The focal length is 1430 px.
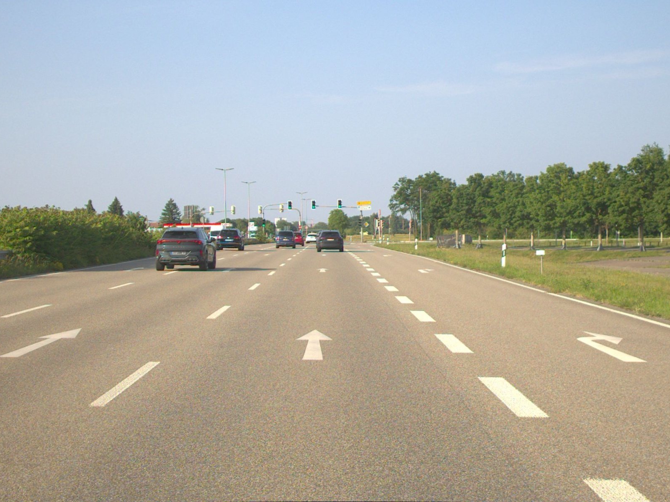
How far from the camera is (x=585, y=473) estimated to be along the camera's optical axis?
9.02 metres

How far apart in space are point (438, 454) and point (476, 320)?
1440cm

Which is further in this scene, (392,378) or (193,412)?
(392,378)

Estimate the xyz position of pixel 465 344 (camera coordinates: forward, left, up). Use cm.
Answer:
(1910, -173, -124)

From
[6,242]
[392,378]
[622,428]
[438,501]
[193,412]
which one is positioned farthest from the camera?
[6,242]

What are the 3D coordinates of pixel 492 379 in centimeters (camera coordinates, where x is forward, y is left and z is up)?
(1477, -162, -131)

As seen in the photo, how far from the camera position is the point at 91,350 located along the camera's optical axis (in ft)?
58.3

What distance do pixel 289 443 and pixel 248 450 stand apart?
373 mm

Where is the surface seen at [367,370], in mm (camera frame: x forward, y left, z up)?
(15528, -348, -1289)

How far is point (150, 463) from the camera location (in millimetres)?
9361

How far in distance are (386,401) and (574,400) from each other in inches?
67.5

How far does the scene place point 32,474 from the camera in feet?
29.3

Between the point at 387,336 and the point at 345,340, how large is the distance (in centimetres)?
101

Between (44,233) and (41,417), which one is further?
(44,233)

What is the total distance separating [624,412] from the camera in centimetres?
1210

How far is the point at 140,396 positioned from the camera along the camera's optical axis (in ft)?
42.7

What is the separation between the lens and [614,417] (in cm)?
1177

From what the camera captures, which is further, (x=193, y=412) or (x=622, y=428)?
(x=193, y=412)

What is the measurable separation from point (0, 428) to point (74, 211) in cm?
4436

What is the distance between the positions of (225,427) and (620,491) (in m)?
3.78

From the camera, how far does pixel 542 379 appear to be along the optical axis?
14789 millimetres

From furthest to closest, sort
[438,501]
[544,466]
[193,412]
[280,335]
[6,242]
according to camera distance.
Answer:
[6,242], [280,335], [193,412], [544,466], [438,501]

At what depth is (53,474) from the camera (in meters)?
8.88
